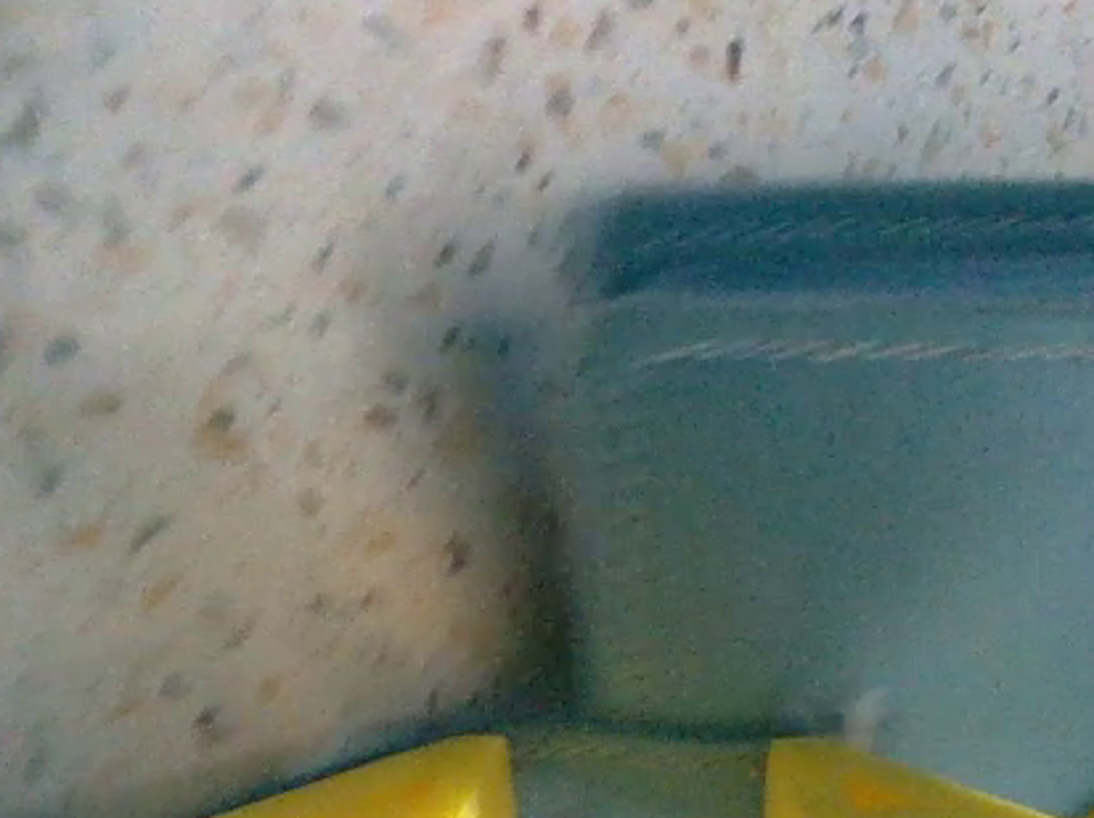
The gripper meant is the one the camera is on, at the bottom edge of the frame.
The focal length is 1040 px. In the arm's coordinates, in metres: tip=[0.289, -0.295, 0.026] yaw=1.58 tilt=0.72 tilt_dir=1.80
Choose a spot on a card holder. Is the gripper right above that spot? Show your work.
Card holder: pixel (1018, 496)
Spot straight below the gripper: (625, 780)
Offset right in the image ≈ 0.023 m
Offset up in the image ≈ 0.029 m
Image right, in the arm's axes = (cos(yaw), sin(yaw)) = (cos(1.58), sin(1.58)) = (-0.009, 1.000)
Image up, in the arm's axes = (-sin(yaw), cos(yaw)) = (-1.000, -0.009)
Move = offset right · image right + offset up · image up = 0.023 · (-0.009, 1.000) + 0.029 · (-1.000, -0.009) = (-0.029, 0.023) m
Target = tip + move = (0.289, -0.295) + (-0.029, 0.023) = (0.260, -0.272) m
Distance to move = √((-0.029)² + 0.023²) = 0.037 m
Lined up (within 0.02 m)? 0.037 ≥ 0.02, so no
